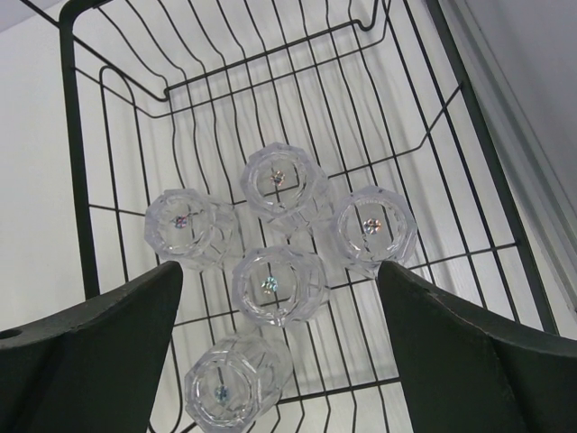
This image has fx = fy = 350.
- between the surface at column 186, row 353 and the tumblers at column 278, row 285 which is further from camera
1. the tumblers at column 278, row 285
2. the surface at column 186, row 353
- 2
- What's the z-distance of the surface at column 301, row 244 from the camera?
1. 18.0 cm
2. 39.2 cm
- 2
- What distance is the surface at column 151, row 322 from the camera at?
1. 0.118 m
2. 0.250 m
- 1
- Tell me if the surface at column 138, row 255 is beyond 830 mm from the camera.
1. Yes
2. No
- 2
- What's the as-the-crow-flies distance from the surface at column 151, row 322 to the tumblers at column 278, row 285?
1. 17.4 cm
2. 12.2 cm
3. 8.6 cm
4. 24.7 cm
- 1
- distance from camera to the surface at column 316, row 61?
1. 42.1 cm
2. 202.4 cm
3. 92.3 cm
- 1
